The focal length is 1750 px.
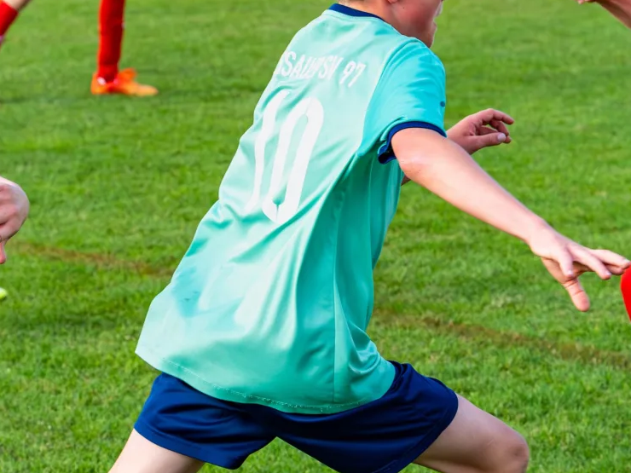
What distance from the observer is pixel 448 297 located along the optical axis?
247 inches

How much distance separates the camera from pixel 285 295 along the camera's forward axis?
304cm

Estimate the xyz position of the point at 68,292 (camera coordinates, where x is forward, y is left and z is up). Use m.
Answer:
(6.42, 0.91, -0.21)

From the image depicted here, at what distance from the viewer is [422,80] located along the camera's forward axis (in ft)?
9.78

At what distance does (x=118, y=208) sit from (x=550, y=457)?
3.28 metres

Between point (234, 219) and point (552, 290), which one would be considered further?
point (552, 290)

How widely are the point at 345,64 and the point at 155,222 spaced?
4316 mm

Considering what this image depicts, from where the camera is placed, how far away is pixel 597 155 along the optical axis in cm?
832

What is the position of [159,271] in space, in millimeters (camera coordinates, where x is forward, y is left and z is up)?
(6642, 592, -133)

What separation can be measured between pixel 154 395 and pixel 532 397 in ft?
7.43

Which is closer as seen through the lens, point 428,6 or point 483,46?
point 428,6

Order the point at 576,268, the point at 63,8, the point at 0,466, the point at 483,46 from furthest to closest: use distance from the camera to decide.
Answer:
the point at 63,8 → the point at 483,46 → the point at 0,466 → the point at 576,268

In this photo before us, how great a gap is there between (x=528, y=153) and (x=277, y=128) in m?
5.35

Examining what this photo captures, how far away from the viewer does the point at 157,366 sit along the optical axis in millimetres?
3149

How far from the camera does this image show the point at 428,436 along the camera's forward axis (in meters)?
3.17

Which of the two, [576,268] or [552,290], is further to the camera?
[552,290]

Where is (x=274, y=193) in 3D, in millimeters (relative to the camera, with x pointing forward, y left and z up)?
(3094, 72, 77)

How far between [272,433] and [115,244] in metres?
3.94

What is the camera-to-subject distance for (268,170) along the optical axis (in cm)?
313

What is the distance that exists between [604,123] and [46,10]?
5764 mm

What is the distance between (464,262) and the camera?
264 inches

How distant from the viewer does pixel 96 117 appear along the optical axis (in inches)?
375

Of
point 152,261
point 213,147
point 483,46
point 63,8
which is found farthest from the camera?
point 63,8
